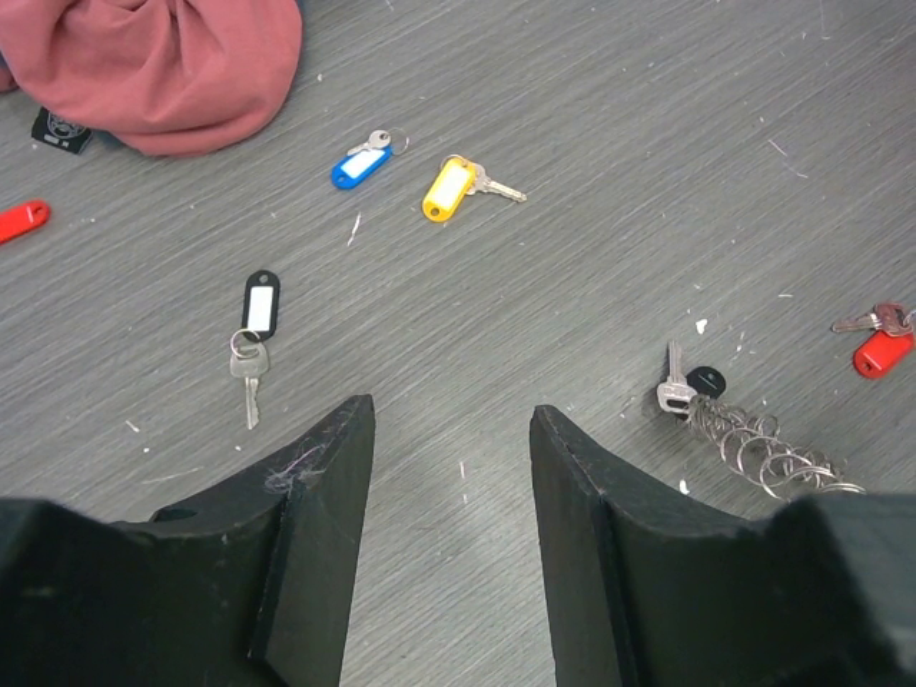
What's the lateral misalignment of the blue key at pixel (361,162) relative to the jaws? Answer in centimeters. left: 6.5 cm
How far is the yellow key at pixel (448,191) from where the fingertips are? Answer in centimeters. about 26.0 cm
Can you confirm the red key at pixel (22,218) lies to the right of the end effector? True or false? false
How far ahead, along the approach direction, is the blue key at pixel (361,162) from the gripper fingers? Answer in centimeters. about 25.9 cm
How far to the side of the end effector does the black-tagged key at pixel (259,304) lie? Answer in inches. left: 5.0 in
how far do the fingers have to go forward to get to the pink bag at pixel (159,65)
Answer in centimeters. about 27.4 cm
